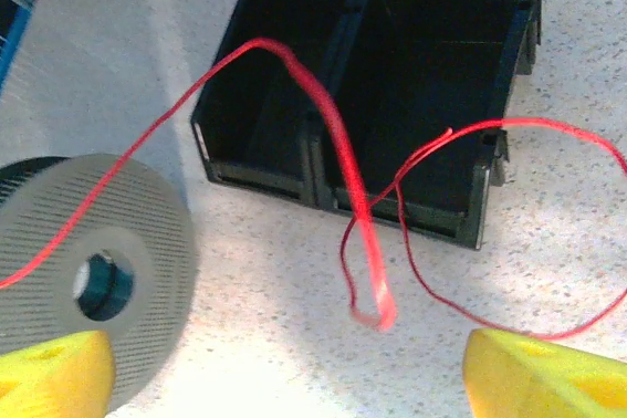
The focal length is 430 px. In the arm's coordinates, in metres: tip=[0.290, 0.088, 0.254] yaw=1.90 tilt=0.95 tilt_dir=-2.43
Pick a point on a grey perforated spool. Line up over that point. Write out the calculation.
Grey perforated spool: pixel (136, 226)
Where the gripper would land: (454, 363)
Offset right in the picture ≈ -0.216 m
Offset up in the picture ≈ 0.107 m
Picture right, in the arm's axes = (cos(yaw), sin(yaw)) = (cos(1.90), sin(1.90)) = (-0.323, 0.946)
Picture up, in the arm's axes = (-sin(yaw), cos(yaw)) = (-0.946, -0.323)
Move = offset right * picture right + offset up * picture up = -0.216 * (-0.323, 0.946) + 0.107 * (-0.946, -0.323) = (-0.031, -0.239) m
New position = tip + move = (0.290, 0.088) + (-0.031, -0.239) = (0.259, -0.151) m
Length of the move = sqrt((-0.031)^2 + (-0.239)^2) = 0.241 m
Lined up before moving (within 0.02 m)? 0.241 >= 0.02, so no
